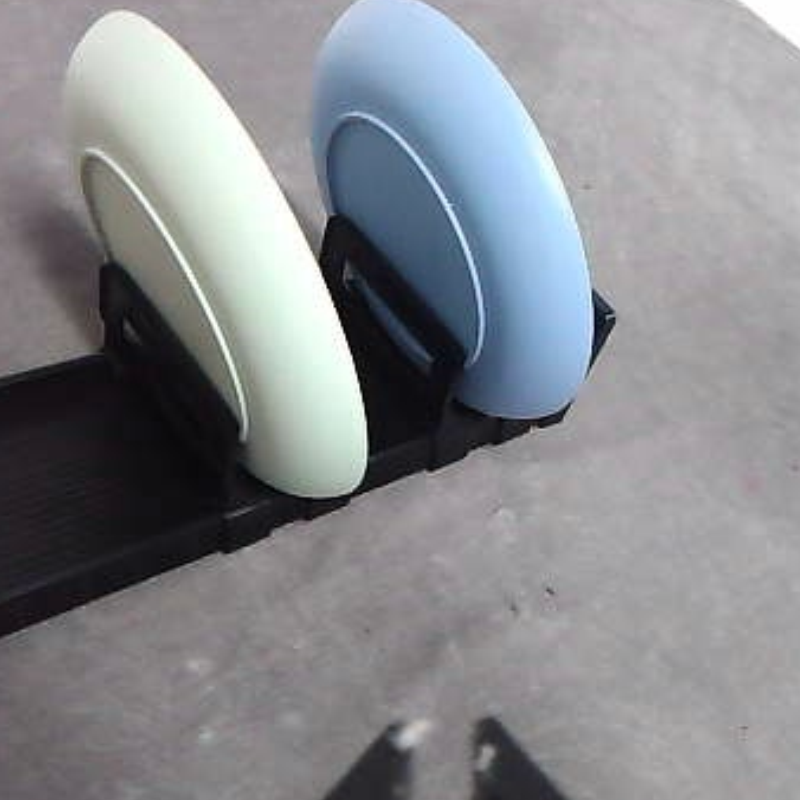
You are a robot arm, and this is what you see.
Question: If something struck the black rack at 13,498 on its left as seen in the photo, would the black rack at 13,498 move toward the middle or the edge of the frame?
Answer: the middle

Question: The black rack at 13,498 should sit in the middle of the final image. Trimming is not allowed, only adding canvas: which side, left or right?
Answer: left

